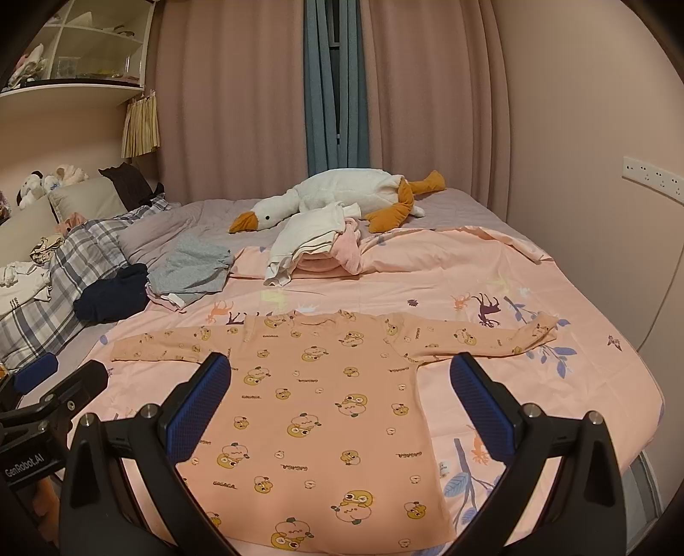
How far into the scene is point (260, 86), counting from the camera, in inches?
approximately 44.8 in
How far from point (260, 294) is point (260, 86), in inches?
approximately 49.4 in
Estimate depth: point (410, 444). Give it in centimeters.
approximately 29.1 cm
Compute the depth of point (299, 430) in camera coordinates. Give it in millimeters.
approximately 322 mm
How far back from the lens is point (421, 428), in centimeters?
approximately 31.1 cm
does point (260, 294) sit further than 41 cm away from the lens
yes
